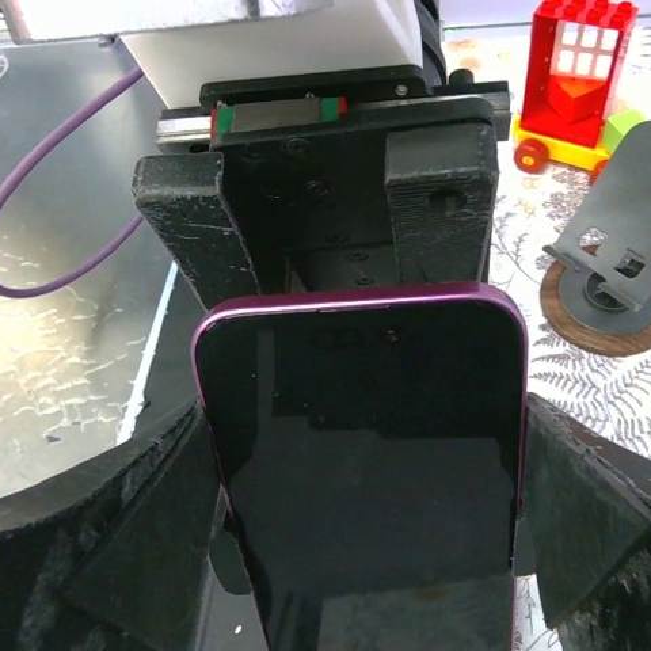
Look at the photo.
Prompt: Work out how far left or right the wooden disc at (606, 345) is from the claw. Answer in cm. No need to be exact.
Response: Just about 16 cm to the right.

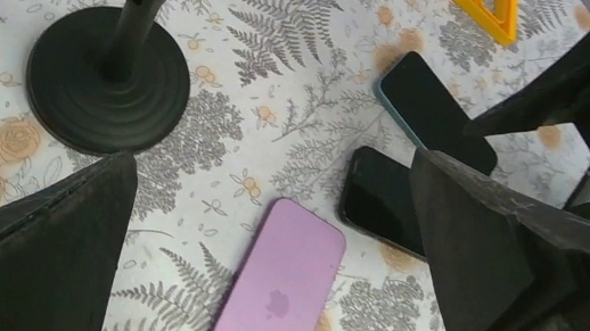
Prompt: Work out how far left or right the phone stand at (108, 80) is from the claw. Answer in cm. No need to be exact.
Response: Just about 12 cm to the left.

